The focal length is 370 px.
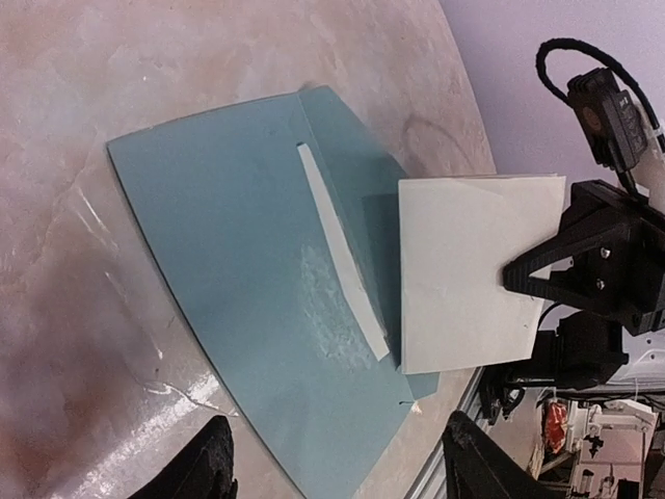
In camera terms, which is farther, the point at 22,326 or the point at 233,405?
the point at 233,405

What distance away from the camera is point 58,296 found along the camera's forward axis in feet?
0.313

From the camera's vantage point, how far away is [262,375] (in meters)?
0.154

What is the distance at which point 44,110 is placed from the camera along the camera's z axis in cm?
9.3

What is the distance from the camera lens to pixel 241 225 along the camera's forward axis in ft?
0.504

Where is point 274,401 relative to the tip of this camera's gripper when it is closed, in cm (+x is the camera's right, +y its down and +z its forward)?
(-2.8, 1.8, 6.2)

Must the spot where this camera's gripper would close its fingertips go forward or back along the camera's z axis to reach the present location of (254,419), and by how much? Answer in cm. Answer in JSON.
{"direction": "forward", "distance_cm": 5.3}

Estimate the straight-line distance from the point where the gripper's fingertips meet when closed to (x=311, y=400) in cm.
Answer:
8.3

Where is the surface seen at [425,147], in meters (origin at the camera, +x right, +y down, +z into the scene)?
(0.079, -0.089, 0.302)

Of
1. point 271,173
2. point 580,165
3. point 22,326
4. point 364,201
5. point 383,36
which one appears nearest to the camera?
point 22,326

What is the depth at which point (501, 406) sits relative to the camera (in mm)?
386

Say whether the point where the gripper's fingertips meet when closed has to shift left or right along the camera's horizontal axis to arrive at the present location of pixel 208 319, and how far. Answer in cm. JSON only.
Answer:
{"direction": "left", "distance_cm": 5.1}

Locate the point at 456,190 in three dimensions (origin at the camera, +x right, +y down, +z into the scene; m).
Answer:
(0.064, -0.031, 0.183)

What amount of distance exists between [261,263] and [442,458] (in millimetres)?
253

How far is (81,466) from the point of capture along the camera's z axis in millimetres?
90

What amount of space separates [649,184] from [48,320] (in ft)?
0.929

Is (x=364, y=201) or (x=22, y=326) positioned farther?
(x=364, y=201)

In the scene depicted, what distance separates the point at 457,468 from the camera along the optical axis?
0.264ft

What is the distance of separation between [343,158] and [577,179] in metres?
0.453

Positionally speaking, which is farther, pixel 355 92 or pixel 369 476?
pixel 355 92

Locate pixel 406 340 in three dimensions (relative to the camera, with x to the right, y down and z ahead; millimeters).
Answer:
(46, 56, 221)

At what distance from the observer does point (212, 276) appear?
14.1 centimetres

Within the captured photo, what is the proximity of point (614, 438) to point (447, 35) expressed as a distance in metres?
4.631

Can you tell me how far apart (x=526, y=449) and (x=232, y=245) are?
67.5 centimetres

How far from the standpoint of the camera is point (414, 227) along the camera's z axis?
194 millimetres

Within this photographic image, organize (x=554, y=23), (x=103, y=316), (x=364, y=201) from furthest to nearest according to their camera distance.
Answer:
(x=554, y=23) → (x=364, y=201) → (x=103, y=316)

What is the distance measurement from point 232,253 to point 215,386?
5.5 cm
